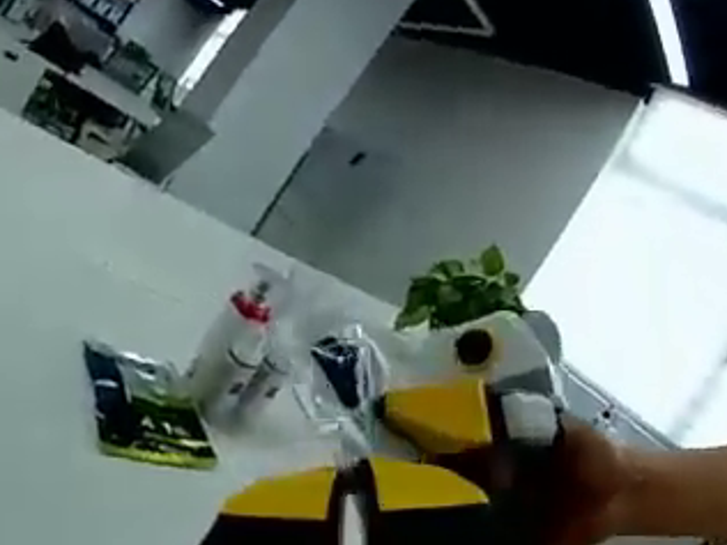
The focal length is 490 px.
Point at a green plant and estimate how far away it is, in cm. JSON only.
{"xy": [465, 290], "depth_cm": 113.8}
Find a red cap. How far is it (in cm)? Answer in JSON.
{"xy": [249, 304], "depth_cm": 48.0}
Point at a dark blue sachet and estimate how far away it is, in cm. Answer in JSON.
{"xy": [123, 373], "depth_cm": 43.1}
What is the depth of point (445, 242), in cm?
307.3
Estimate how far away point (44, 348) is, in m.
0.38
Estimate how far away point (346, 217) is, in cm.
364.0
